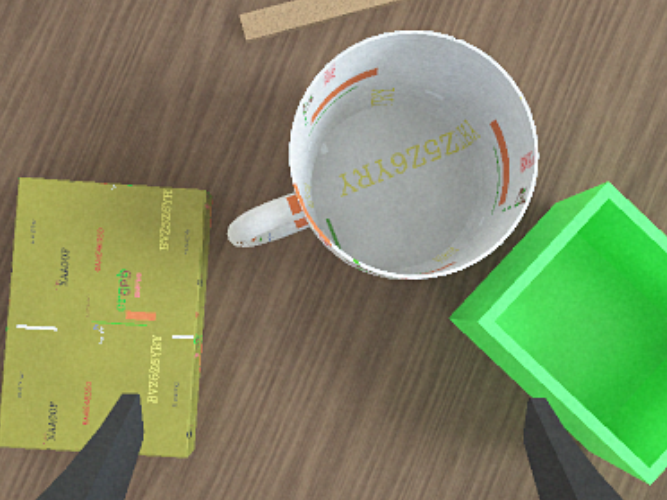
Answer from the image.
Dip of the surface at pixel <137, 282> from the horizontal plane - 0 degrees
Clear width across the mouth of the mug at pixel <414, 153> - 9 centimeters
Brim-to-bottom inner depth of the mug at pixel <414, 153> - 8 centimeters
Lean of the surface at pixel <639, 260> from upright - 0 degrees
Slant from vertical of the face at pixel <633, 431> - 0 degrees
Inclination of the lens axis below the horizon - 86 degrees
